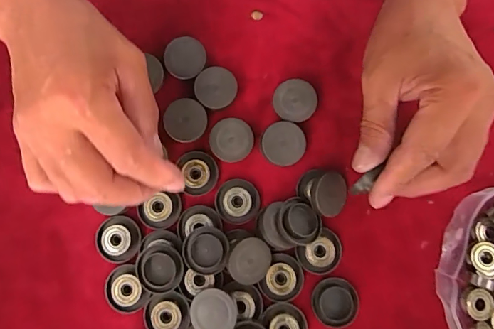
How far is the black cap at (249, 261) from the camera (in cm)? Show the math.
Opposite edges: (249, 237), (249, 285)
True span ≈ 3.5 cm
Span in pixels = 285 - 237 = 48 px
Focal length ≈ 410 px
Depth = focal length · true span / span in pixels = 410 · 3.5 / 48 = 29.9 cm
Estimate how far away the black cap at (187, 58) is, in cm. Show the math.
Opposite edges: (184, 36), (184, 80)
True span ≈ 3.5 cm
Span in pixels = 80 - 36 = 44 px
Depth = focal length · true span / span in pixels = 410 · 3.5 / 44 = 32.6 cm
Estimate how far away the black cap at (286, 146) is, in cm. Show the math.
Opposite edges: (283, 121), (283, 166)
True span ≈ 3.5 cm
Span in pixels = 166 - 121 = 45 px
Depth = focal length · true span / span in pixels = 410 · 3.5 / 45 = 31.9 cm
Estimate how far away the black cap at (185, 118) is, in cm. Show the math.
Opposite edges: (162, 119), (207, 119)
True span ≈ 3.5 cm
Span in pixels = 207 - 162 = 45 px
Depth = focal length · true span / span in pixels = 410 · 3.5 / 45 = 31.9 cm
